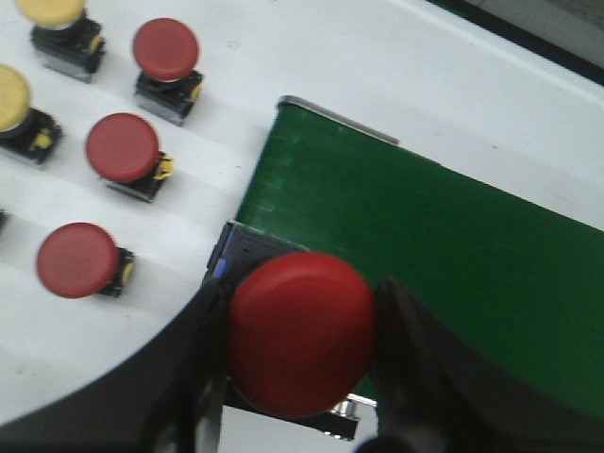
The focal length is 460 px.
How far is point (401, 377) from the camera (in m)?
0.098
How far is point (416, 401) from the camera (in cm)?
8.9
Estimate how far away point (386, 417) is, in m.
0.107
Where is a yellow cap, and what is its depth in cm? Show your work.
Location: (15, 96)
Opposite edges: (15, 70), (15, 125)
Size in pixels = 125 - 70 = 55 px
Physical size ≈ 3.0 cm
Depth = focal length * physical size / size in pixels = 460 * 3.0 / 55 = 25.1 cm
